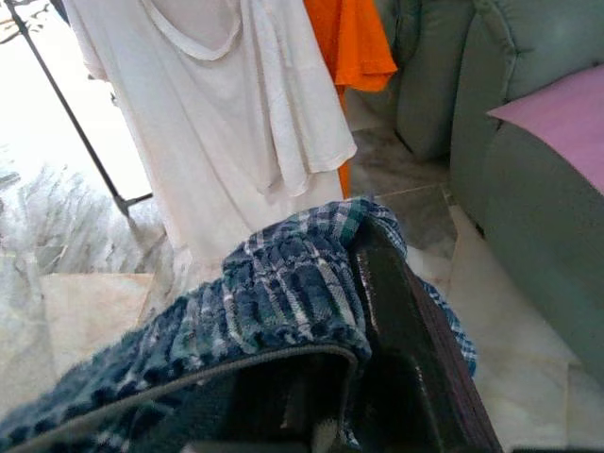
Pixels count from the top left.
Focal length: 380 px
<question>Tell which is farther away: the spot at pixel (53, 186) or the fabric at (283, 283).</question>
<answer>The spot at pixel (53, 186)</answer>
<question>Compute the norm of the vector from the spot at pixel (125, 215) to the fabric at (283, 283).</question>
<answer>120.8 cm</answer>
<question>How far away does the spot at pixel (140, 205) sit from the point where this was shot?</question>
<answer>116.8 cm</answer>
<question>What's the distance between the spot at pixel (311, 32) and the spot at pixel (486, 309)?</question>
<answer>69.2 cm</answer>
